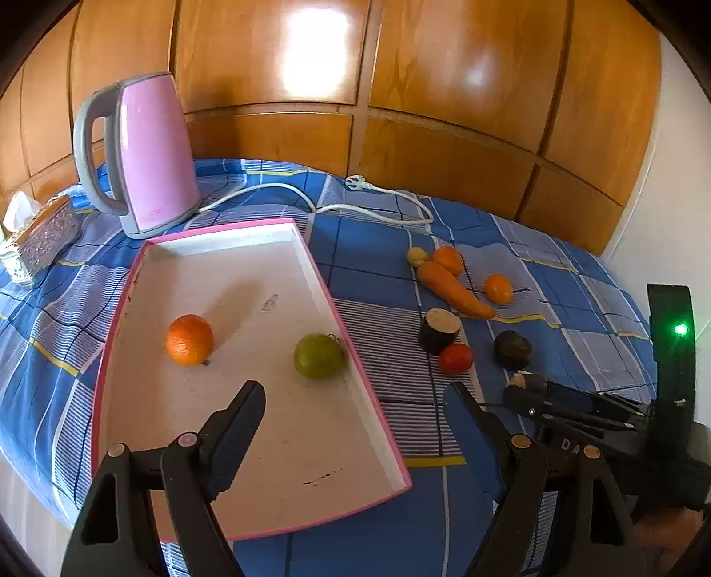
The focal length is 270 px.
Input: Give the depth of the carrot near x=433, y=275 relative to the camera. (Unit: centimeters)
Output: 28.5 centimeters
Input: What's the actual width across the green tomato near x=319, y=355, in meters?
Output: 0.036 meters
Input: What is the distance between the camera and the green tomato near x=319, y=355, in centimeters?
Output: 17.8 centimeters
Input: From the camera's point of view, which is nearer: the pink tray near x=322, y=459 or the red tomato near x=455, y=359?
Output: the pink tray
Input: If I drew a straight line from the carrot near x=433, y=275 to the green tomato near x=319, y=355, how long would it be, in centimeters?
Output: 16.7 centimeters
